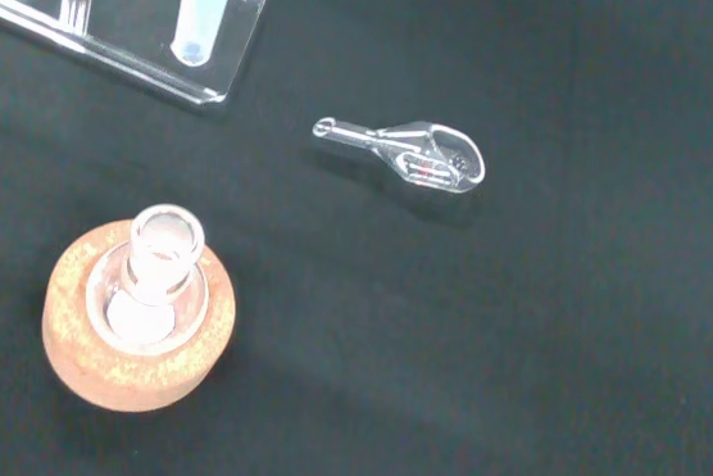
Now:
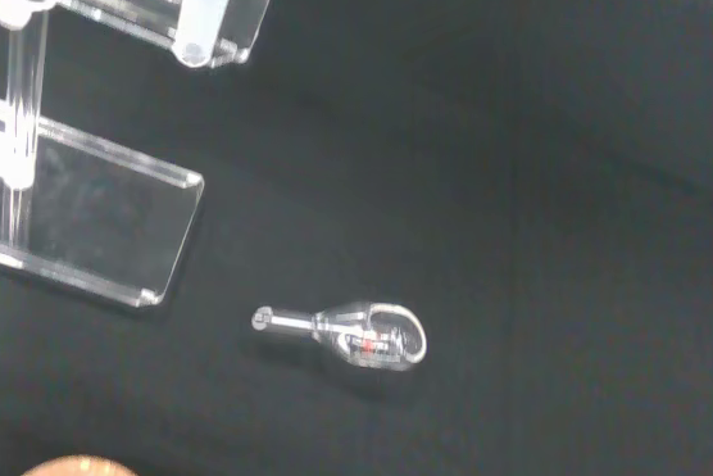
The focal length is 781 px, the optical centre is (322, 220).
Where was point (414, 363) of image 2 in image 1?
[471, 186]
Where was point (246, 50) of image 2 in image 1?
out of view
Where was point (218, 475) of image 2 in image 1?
[279, 265]
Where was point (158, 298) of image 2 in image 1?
[220, 98]
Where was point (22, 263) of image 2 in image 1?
[85, 49]
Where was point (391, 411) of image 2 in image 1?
[447, 229]
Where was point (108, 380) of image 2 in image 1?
[172, 166]
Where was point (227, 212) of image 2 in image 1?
[288, 27]
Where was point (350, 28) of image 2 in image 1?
out of view
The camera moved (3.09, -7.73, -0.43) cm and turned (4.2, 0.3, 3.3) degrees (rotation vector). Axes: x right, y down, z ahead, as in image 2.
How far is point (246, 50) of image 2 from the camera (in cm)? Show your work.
Same point in image 1: out of view, so can't triangulate
Estimated depth ≈ 31.4 cm
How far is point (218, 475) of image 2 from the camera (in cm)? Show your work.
Same point in image 1: (279, 265)
Lens distortion: small
With the camera's turn undone = (279, 265) rotated by (-4.2, -0.3, -3.3) degrees = (279, 325)
Disparity in y = 325 - 475 = -150 px
Pixels from centre = 325 - 220 = 105 px
Depth = (focal length · move down - pixels from centre · move ahead) / disparity = (781 · (-7.73) - 105 · (-0.43)) / (-150) = (-6037.13 - (-45.15)) / (-150) = -5991.98 / (-150) = 39.9 cm
